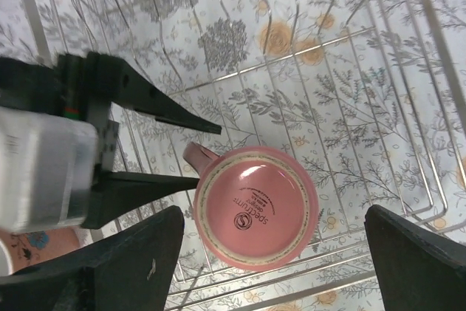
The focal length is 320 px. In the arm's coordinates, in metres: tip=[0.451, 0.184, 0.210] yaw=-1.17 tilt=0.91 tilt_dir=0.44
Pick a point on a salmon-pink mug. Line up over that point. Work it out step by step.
Salmon-pink mug: pixel (255, 199)
Going straight down, the gripper lands at: (280, 204)
Offset right in the image ≈ -0.017 m
Offset up in the image ≈ 0.003 m
Image right, in the arm's axes = (cos(yaw), sin(yaw)) = (cos(-1.17), sin(-1.17)) = (0.390, -0.921)
Image up, in the arm's axes = (-sin(yaw), cos(yaw)) = (0.921, 0.390)
Move = offset right * image right + offset up * image up = -0.017 * (0.390, -0.921) + 0.003 * (0.921, 0.390) = (-0.004, 0.017) m
Goal = tip + move = (0.451, 0.184) + (-0.004, 0.017) = (0.447, 0.201) m
Length of the move = sqrt((-0.004)^2 + 0.017^2) = 0.017 m
Already lined up (within 0.02 m)? 0.017 < 0.02, so yes
